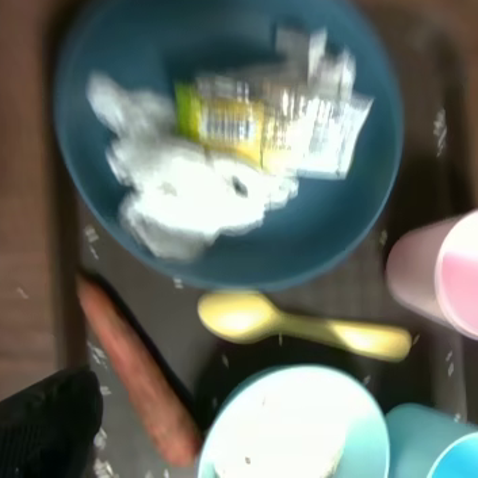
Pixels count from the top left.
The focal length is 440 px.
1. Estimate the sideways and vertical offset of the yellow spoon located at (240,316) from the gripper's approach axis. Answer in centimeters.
left: 4.3, down: 10.5
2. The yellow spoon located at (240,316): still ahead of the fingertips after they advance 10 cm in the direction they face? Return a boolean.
true
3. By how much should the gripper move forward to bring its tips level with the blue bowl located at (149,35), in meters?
0.222
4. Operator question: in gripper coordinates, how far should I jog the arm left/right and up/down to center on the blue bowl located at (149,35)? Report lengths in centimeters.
left: 9.5, up: 6.4
